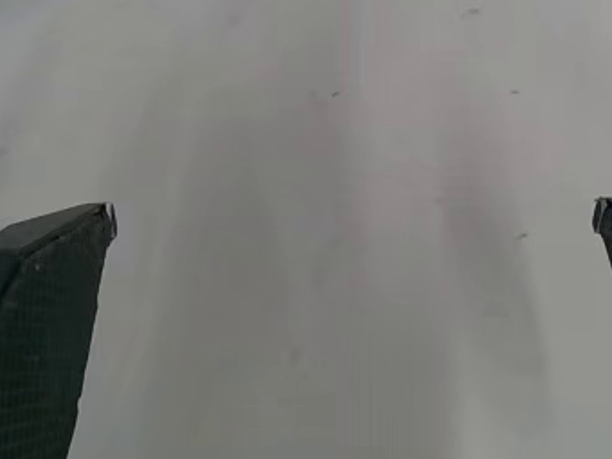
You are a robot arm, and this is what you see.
What's the camera's distance to point 416,202? No need to be exact.

188 mm

Camera-to-point 477,301 range? No need to be exact.

169 mm

Who's closer to the camera, point 346,35 or point 445,425?

Point 445,425

Roughly how far is point 382,328 from point 303,191 in the actual scene? No need to be exact.

46 mm

Nearer to camera: point 382,328, or point 303,191?

Point 382,328

Work out how far point 373,387 is from the camera's viewpoint. No need to be exact.

158 mm

Checking: how far is point 477,301 from point 346,35? No need to be exact.

105 mm

